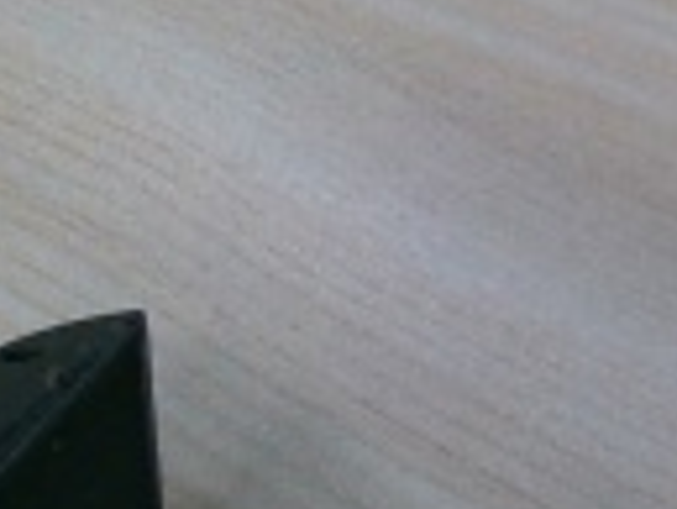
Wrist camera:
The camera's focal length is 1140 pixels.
Operator: So how far away from us is pixel (165, 102) in this picture (centimetres)?
Robot: 13.1 cm
Operator: So how far away from us is pixel (417, 506) in this picture (centimetres)?
Robot: 10.4 cm
Operator: From this vantage point, how far off is pixel (616, 432) (centimetres)?
Robot: 10.5 cm
Operator: What's the as-the-crow-flies distance from pixel (616, 432) to pixel (165, 102) (centimetres)?
Robot: 6.2 cm
Operator: What depth would a depth sensor at the camera report for pixel (291, 181) (centimetres)?
Robot: 12.4 cm
